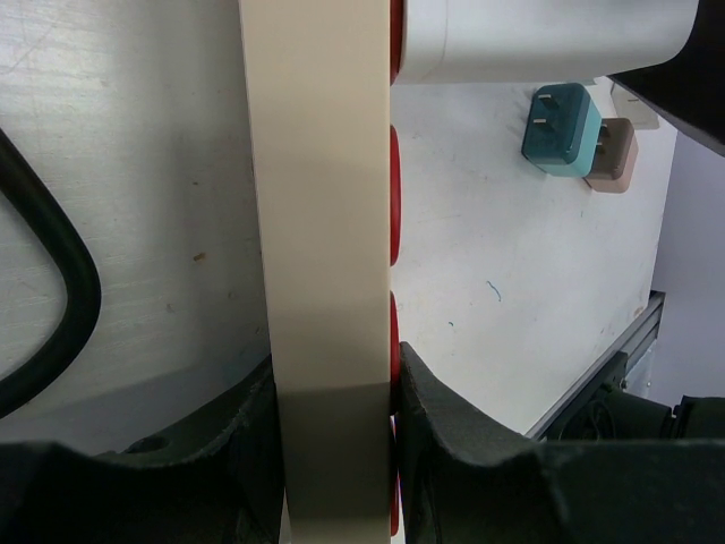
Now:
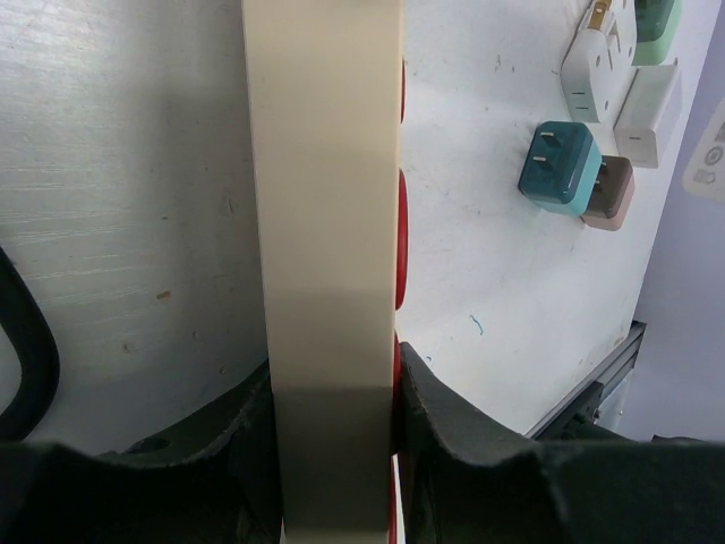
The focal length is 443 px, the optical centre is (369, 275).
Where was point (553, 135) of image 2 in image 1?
[551, 97]
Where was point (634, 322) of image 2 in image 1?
[653, 292]
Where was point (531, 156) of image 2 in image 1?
[532, 120]
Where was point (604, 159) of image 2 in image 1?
[604, 121]
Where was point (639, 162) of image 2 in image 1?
[640, 124]
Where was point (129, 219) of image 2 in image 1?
[164, 184]
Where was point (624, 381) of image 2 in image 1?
[649, 351]
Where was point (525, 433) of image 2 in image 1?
[552, 404]
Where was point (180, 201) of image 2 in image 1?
[208, 167]
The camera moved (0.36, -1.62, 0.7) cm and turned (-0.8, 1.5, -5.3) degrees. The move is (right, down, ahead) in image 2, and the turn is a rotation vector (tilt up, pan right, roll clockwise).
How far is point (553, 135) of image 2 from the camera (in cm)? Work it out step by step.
Same point in image 1: (551, 97)
Lens distortion: small
Without the rotation = (551, 97) rotated by (0.8, -1.5, 5.3) degrees = (554, 109)
Shift in y = 109 - 135 = -26 px
Pixels from centre = 109 - 275 = -166 px
Depth = (focal length · move down - pixels from centre · move ahead) / shift = (443 · (-1.62) - (-166) · 0.7) / (-26) = (-717.66 - (-116.2)) / (-26) = -601.46 / (-26) = 23.1 cm
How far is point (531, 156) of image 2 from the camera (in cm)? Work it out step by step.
Same point in image 1: (532, 120)
Lens distortion: small
Without the rotation = (532, 120) rotated by (0.8, -1.5, 5.3) degrees = (533, 130)
Shift in y = 130 - 156 = -26 px
Pixels from centre = 130 - 275 = -145 px
Depth = (focal length · move down - pixels from centre · move ahead) / shift = (443 · (-1.62) - (-145) · 0.7) / (-26) = (-717.66 - (-101.5)) / (-26) = -616.16 / (-26) = 23.7 cm
